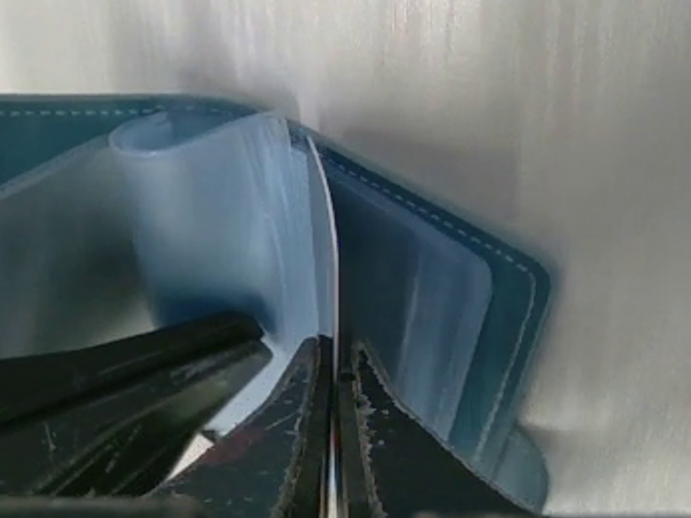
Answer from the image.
Question: Which one is closer to the lens, the spot at pixel [8, 168] or the spot at pixel [666, 124], in this image?
Answer: the spot at pixel [666, 124]

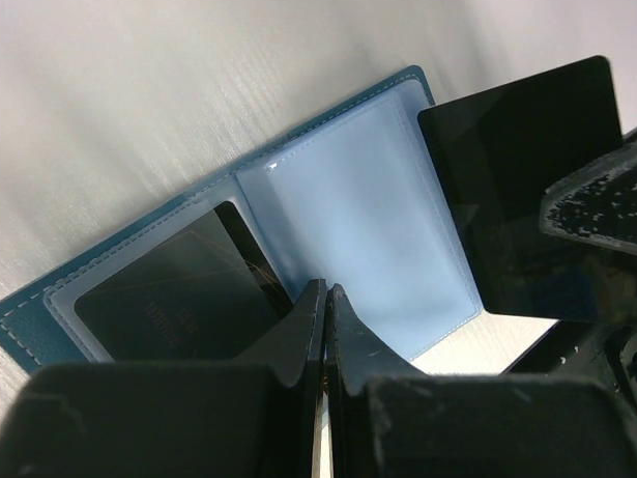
Question: Which one is closer to the lens, the spot at pixel [39, 79] or the spot at pixel [301, 23], in this image?
Answer: the spot at pixel [39, 79]

